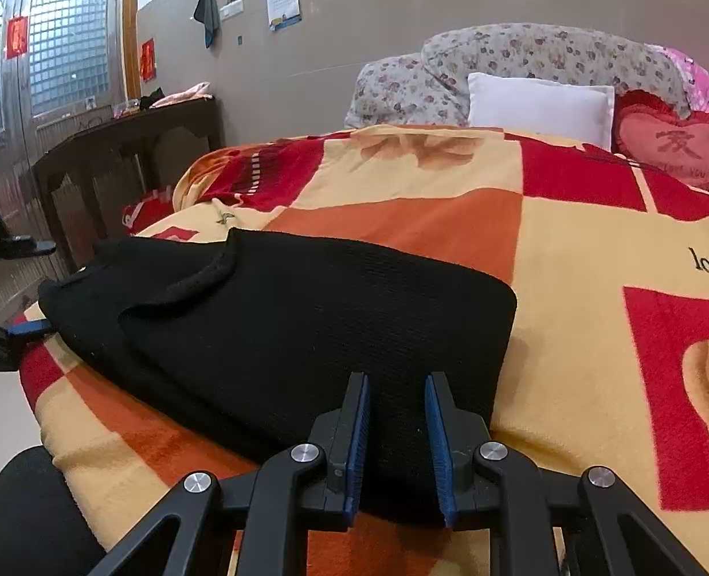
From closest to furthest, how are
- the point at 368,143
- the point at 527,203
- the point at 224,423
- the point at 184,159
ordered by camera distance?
the point at 224,423, the point at 527,203, the point at 368,143, the point at 184,159

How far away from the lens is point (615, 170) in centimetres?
34.0

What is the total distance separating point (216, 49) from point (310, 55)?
65.4 cm

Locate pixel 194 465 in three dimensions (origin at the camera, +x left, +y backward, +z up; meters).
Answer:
(0.074, -0.134, -0.079)

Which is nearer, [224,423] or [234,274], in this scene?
[224,423]

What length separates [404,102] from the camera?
1.04 m

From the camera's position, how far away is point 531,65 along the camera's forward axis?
0.84 metres

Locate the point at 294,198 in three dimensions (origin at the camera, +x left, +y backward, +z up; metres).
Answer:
(0.085, -0.478, 0.125)

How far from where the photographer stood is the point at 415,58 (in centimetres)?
103.7

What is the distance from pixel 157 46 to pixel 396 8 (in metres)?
1.64

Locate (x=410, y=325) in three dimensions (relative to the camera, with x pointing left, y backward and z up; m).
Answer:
(-0.023, -0.145, -0.015)

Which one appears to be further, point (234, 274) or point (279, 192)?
point (279, 192)

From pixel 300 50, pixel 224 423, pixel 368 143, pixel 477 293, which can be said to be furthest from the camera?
pixel 300 50

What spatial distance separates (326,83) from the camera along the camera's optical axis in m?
1.46

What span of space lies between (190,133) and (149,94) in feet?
2.16

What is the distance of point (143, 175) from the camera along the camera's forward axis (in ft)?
6.89

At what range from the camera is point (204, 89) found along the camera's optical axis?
1643mm

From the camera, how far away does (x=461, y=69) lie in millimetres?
942

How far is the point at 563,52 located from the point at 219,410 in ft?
4.05

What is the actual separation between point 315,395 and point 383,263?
0.07 metres

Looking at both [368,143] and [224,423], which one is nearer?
[224,423]

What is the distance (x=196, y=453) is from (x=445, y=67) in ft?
3.94

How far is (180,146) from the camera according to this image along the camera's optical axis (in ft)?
6.16
